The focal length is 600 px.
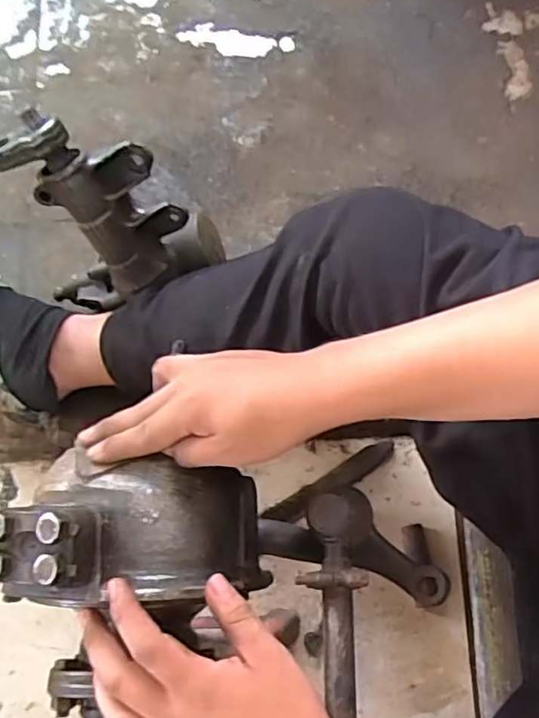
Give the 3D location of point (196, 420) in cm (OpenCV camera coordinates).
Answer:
(-4.6, 4.2, 39.2)

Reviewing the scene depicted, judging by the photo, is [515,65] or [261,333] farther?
[515,65]

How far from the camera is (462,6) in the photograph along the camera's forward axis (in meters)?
0.990

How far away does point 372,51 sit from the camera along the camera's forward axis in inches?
39.21

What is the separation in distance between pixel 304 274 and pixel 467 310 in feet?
0.652

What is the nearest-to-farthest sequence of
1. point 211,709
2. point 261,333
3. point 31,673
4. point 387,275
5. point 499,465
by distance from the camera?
1. point 211,709
2. point 499,465
3. point 387,275
4. point 261,333
5. point 31,673

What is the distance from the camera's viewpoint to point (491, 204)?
2.881 feet

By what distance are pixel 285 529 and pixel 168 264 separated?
37.1cm

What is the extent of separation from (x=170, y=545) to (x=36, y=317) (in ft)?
1.536

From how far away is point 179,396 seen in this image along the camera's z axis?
40.0 centimetres

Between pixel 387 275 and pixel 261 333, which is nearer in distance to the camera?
pixel 387 275

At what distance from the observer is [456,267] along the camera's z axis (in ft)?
1.624

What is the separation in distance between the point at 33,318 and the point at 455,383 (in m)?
0.576

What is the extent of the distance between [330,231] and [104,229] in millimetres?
280

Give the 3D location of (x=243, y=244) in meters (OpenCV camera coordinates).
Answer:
(-0.033, -0.160, 0.902)

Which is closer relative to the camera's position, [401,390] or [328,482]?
[401,390]

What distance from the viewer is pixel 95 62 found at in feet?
3.368

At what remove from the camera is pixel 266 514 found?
73.3 centimetres

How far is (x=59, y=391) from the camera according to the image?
0.773 metres

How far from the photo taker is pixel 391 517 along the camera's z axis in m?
0.738

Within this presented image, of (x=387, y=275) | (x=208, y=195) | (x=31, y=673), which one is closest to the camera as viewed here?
(x=387, y=275)

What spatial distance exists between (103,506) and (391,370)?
211mm

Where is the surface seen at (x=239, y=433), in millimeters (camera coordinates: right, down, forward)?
(-18, 50, 384)
